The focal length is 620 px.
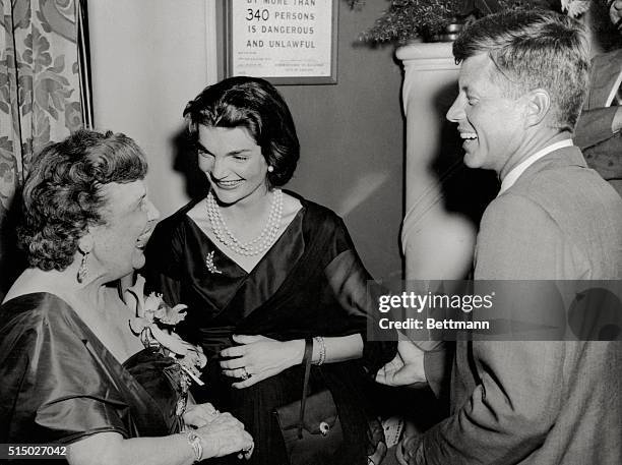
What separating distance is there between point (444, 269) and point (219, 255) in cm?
129

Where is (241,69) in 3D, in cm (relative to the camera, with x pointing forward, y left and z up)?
(268, 30, 70)

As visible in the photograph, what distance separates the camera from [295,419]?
1688 mm

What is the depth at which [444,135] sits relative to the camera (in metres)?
2.78

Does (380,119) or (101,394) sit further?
(380,119)

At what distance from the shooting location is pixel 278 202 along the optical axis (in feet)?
6.27

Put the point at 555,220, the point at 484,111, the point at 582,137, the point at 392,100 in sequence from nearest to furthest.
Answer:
the point at 555,220, the point at 484,111, the point at 582,137, the point at 392,100

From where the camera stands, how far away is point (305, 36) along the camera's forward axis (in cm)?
278

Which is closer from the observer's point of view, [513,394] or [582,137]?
[513,394]

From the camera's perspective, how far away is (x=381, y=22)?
268cm

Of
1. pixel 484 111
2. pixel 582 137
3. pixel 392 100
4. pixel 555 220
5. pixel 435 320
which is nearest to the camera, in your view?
pixel 555 220

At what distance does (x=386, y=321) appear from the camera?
198cm

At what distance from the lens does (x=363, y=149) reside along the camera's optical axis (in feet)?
10.1

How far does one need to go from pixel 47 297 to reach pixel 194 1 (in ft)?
5.22

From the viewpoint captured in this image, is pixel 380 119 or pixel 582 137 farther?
pixel 380 119

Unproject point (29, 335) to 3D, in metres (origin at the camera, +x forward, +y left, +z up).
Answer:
(1.27, 0.57, -0.21)

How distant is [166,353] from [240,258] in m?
0.37

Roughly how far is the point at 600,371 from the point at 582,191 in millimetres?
342

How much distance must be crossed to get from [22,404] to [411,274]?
1.98 m

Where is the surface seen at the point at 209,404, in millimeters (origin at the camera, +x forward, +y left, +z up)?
(1695, 276, -469)

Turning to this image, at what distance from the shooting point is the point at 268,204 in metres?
1.91

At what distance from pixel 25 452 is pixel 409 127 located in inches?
83.1

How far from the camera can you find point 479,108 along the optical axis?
1.27m
